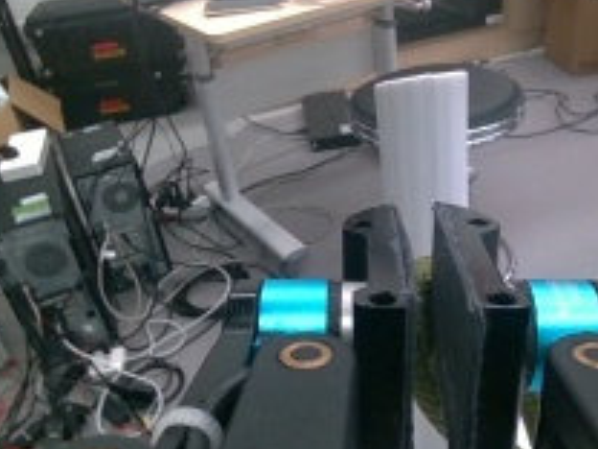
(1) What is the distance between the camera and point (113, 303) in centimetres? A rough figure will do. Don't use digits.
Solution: One hundred fifty-five centimetres
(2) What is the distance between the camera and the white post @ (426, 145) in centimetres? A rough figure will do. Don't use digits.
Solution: Fourteen centimetres
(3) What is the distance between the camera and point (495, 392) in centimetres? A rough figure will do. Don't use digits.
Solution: Eight centimetres
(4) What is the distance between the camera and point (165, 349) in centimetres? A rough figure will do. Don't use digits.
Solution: One hundred forty-four centimetres
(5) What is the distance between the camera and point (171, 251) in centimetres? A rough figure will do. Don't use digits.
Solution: One hundred seventy-eight centimetres
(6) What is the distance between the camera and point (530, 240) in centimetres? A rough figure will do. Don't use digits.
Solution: One hundred sixty-six centimetres
